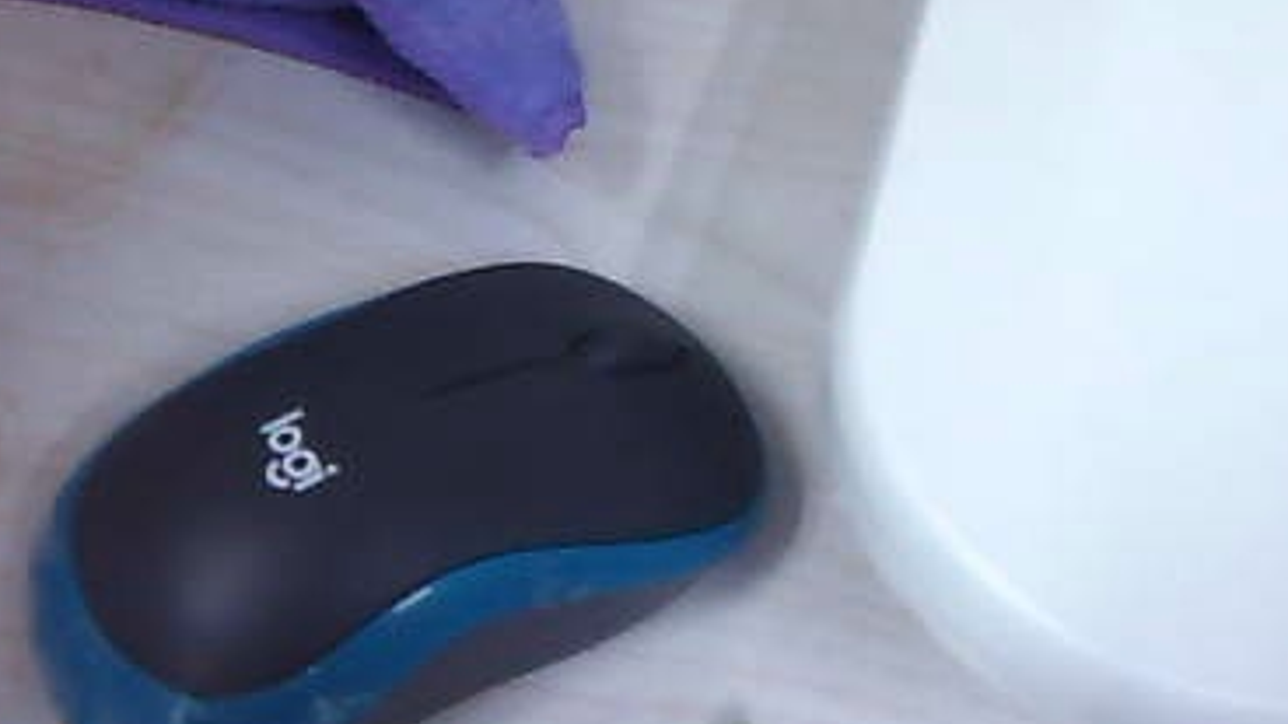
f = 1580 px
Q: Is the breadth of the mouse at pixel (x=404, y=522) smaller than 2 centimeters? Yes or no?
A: No
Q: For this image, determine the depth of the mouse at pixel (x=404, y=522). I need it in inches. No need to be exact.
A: That's 8 inches.
